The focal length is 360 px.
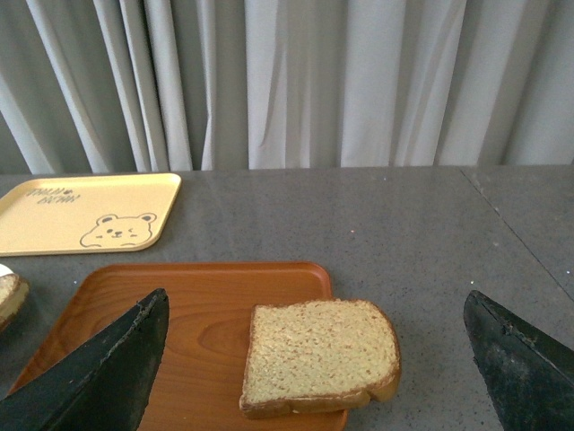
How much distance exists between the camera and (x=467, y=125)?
0.640 meters

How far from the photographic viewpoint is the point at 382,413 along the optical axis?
293mm

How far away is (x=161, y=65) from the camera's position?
59.6 cm

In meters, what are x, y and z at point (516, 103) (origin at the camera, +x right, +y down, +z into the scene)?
(0.407, -0.206, 0.629)

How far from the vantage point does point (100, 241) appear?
1.580ft

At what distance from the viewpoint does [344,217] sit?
0.494 meters

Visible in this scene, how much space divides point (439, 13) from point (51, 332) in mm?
666

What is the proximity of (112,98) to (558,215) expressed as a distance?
0.749 metres

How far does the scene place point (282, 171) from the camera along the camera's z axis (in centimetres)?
59.5

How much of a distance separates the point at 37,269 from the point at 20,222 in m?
0.134

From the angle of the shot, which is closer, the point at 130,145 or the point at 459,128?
the point at 459,128

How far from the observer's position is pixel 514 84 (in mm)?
611

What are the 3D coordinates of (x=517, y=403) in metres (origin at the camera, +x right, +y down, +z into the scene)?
(0.051, 0.041, 0.079)

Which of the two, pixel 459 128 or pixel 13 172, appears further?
pixel 13 172

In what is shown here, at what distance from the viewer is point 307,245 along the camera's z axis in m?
0.454

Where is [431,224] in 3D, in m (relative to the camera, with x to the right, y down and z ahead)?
(0.191, 0.006, 0.471)

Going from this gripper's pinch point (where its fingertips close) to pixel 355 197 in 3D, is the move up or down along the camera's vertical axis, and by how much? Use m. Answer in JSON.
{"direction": "up", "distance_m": 0.055}

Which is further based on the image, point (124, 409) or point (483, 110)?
point (483, 110)

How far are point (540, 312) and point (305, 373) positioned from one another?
0.256 metres

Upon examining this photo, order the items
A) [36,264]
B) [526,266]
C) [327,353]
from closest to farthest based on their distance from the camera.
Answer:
[327,353]
[526,266]
[36,264]

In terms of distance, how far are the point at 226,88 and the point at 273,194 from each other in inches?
9.19

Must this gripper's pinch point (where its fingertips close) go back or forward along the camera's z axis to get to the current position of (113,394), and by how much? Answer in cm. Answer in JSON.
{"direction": "back", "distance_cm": 2.8}

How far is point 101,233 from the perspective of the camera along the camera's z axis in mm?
497

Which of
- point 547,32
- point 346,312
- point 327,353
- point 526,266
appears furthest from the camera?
point 547,32

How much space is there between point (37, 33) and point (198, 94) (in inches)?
11.28

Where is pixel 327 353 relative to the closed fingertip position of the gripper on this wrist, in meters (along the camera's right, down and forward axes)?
(0.026, 0.090, 0.200)

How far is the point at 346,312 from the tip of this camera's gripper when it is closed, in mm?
244
